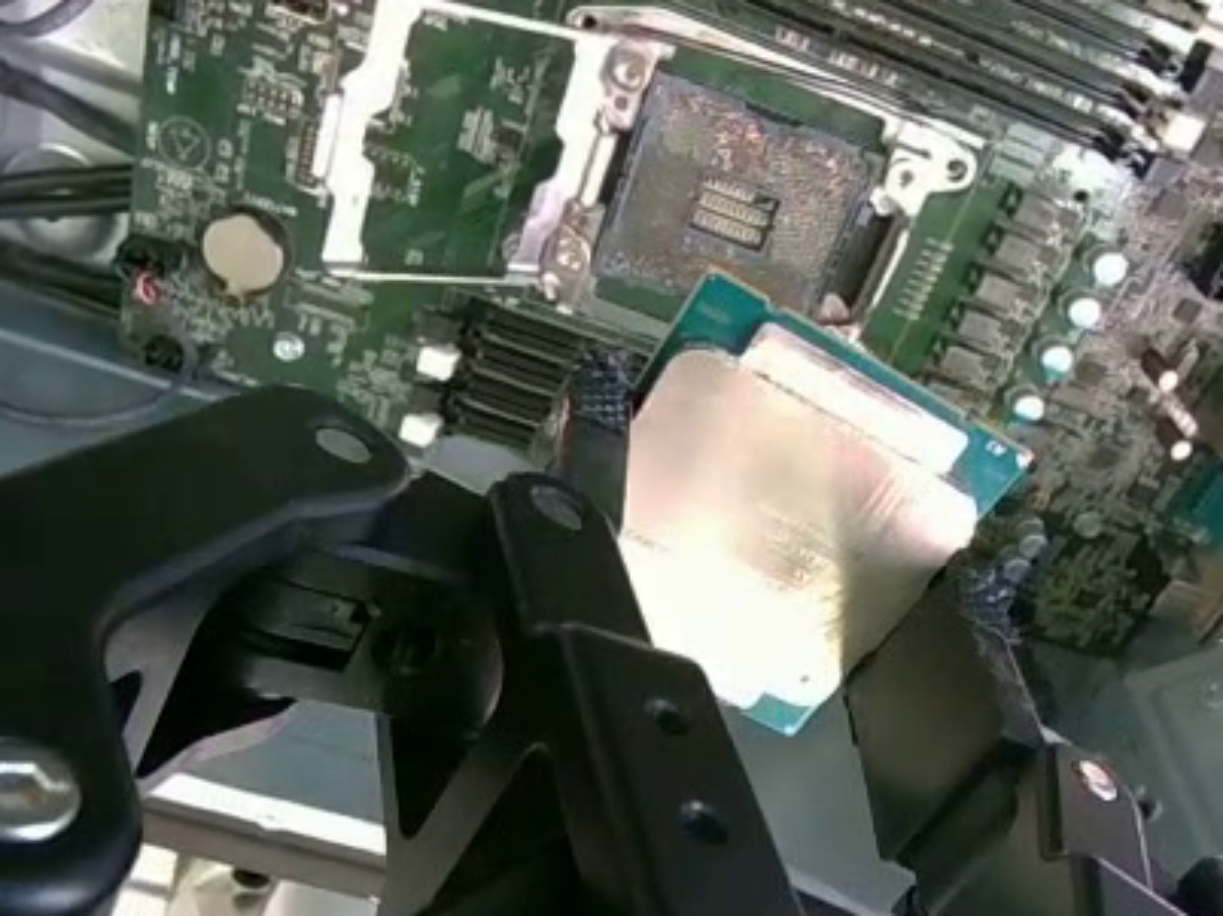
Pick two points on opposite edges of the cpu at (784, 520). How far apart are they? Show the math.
True size ≈ 4.2 cm
Edges: (631, 425), (915, 602)
Apparent size = √((915 − 631)² + (602 − 425)²) = 335 px
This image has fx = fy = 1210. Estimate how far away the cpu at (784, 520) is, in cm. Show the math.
Depth = focal length × true size ÷ apparent size = 1210 × 4.2 ÷ 335 = 15.2 cm
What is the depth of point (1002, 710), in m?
0.13
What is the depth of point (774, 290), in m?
0.31
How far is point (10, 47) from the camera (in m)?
0.29
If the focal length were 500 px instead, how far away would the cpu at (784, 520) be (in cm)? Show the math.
Depth = focal length × true size ÷ apparent size = 500 × 4.2 ÷ 335 = 6.3 cm
